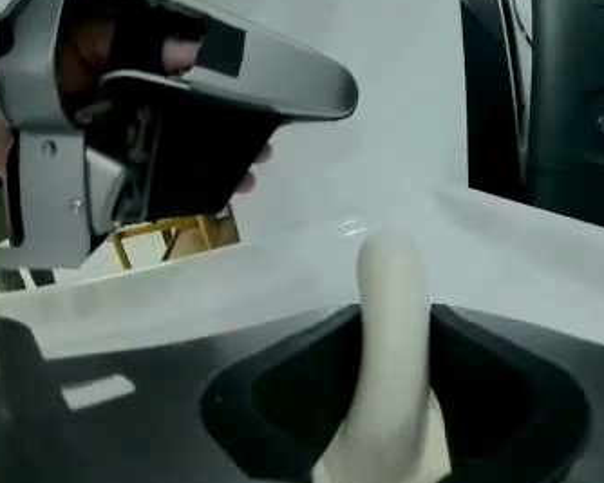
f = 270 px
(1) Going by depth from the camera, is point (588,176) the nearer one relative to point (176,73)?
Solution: No.
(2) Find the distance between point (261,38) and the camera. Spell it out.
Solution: Three inches.
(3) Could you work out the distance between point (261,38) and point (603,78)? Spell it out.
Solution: Eighteen inches.
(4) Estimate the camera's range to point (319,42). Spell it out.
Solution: Seven inches.
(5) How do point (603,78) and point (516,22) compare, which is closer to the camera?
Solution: Point (603,78).
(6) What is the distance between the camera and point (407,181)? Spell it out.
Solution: Ten inches.
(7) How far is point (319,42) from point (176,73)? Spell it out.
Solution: Six inches.
